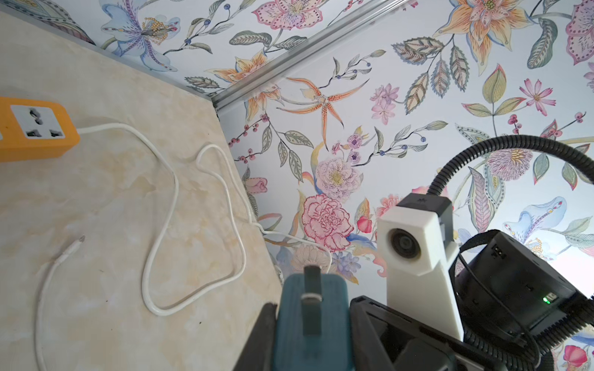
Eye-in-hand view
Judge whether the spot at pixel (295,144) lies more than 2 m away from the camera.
No
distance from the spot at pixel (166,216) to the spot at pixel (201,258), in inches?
Roughly 3.7 in
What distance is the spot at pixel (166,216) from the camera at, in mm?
Roughly 396 mm
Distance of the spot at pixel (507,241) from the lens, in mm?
Roughly 190 mm
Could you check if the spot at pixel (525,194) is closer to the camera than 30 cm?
No
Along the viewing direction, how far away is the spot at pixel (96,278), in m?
Roughly 0.296 m
